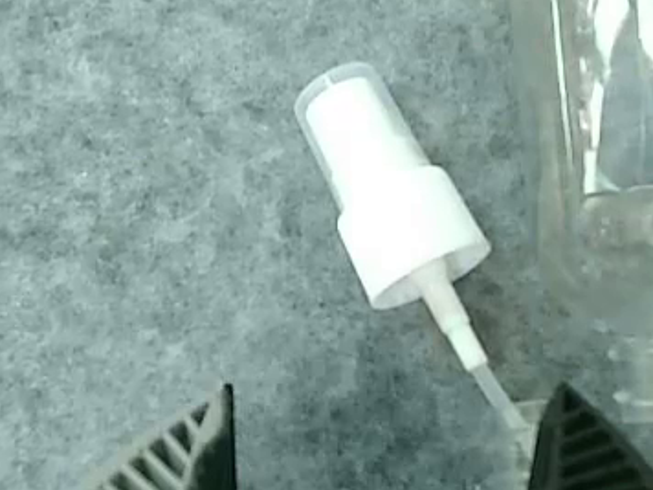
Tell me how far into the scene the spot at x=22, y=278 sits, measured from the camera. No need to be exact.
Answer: 16cm.
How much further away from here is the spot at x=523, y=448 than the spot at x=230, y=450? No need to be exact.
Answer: 2cm.
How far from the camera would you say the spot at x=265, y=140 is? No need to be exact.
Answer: 17cm.
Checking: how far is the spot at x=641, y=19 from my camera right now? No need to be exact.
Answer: 15cm.
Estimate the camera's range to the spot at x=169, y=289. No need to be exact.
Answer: 16cm.
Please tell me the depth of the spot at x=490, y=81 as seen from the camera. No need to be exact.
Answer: 17cm.
